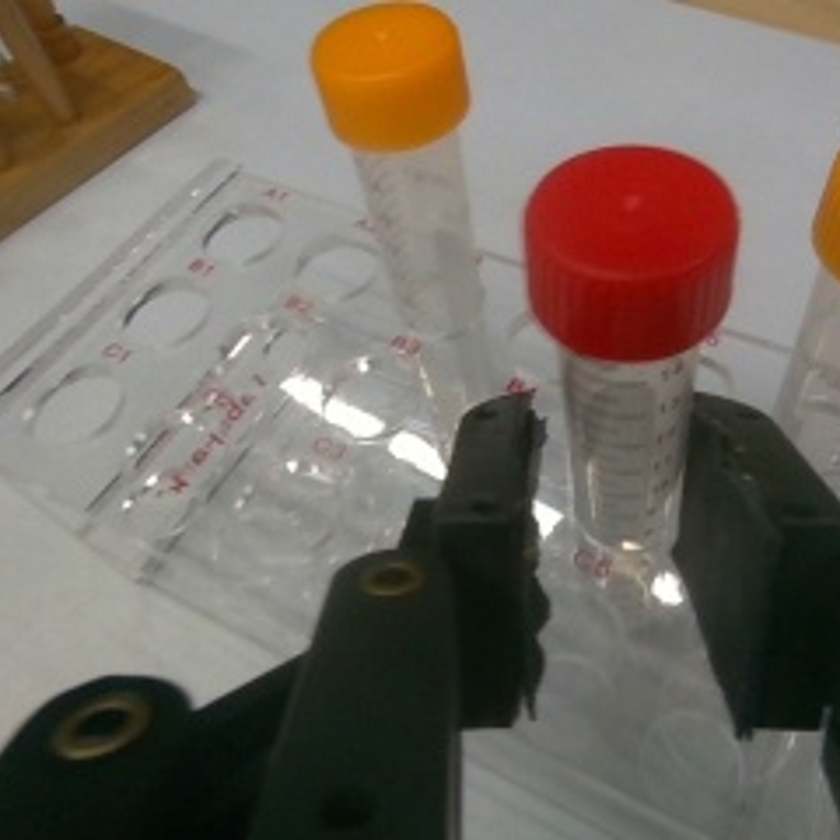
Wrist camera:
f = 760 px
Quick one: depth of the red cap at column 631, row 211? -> around 7 centimetres
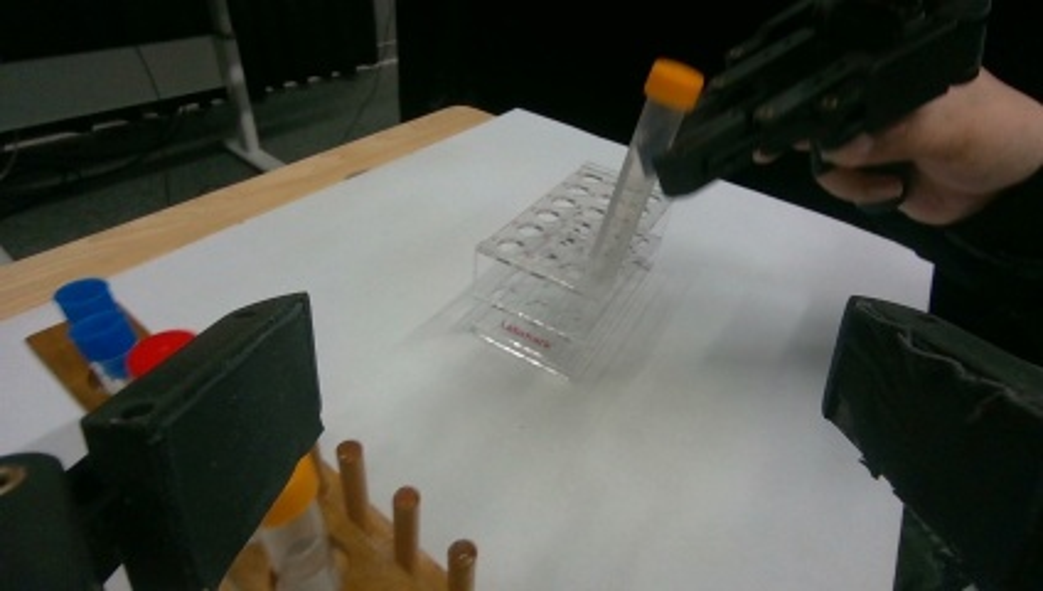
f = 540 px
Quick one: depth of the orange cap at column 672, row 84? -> around 20 centimetres
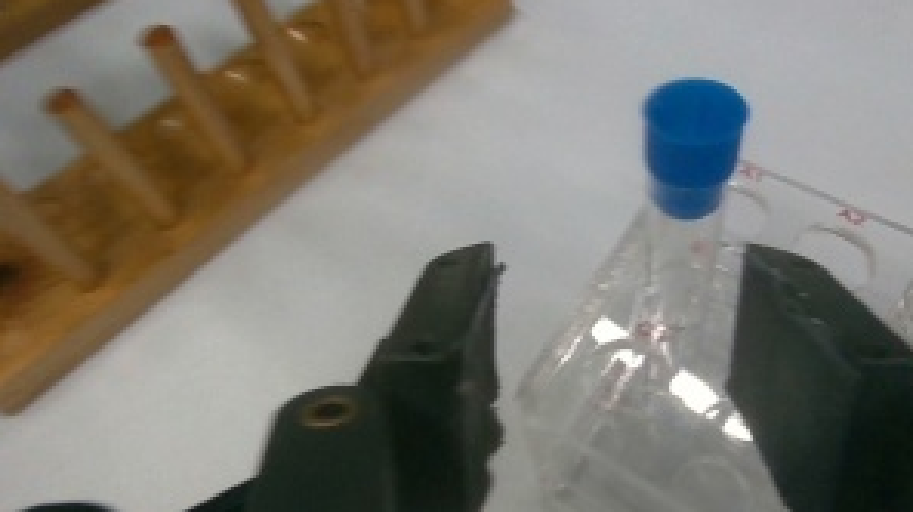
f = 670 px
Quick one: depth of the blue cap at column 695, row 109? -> around 11 centimetres
